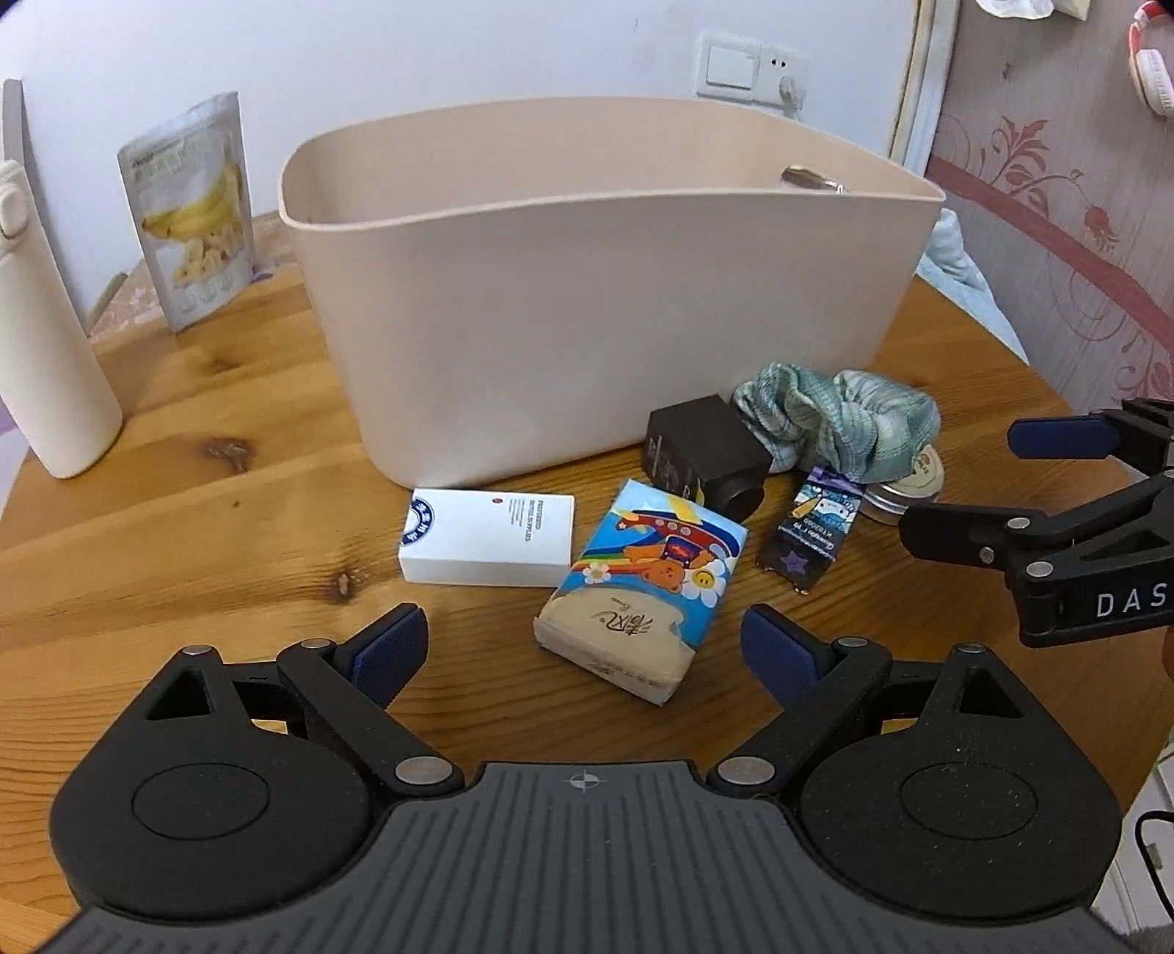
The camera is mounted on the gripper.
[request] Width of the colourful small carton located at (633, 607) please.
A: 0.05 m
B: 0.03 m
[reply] A
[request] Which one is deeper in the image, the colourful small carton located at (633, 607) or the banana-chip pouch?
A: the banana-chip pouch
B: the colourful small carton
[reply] A
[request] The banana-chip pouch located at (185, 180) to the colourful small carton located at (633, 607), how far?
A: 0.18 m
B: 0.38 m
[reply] B
